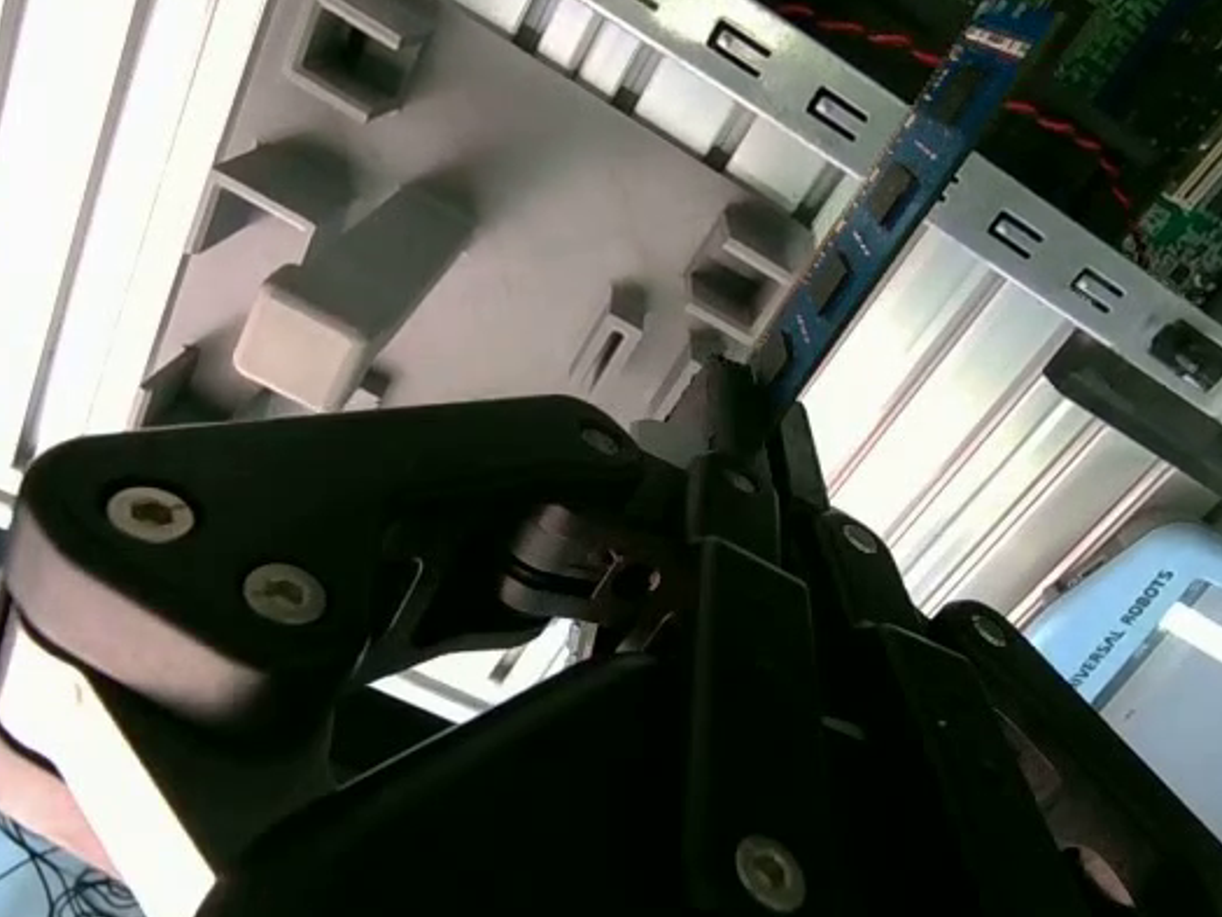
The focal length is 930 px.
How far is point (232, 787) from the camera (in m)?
0.070
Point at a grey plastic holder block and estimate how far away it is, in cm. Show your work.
Location: (362, 36)
Opposite edges: (305, 21), (415, 65)
Apparent span = sqrt((415 - 305)^2 + (65 - 21)^2) = 118 px
True span: about 3.9 cm
Depth = focal length * true span / apparent span = 930 * 3.9 / 118 = 30.7 cm
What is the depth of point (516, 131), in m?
0.334
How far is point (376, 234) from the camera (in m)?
0.291
